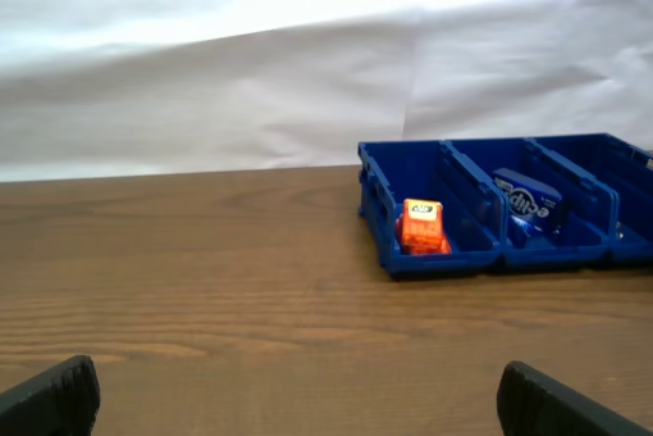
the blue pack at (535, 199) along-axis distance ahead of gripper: 333 millimeters
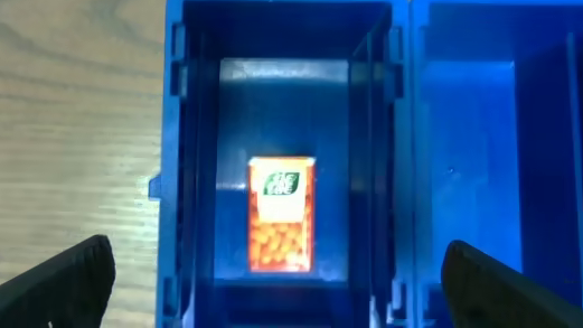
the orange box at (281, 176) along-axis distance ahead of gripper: 91 millimeters
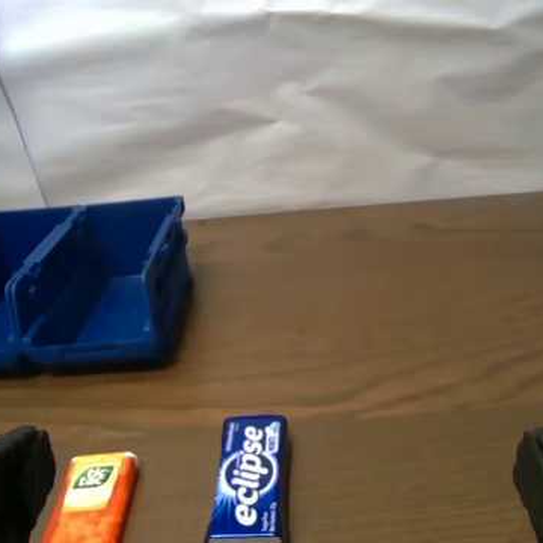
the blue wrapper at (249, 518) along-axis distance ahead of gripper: 84 millimeters
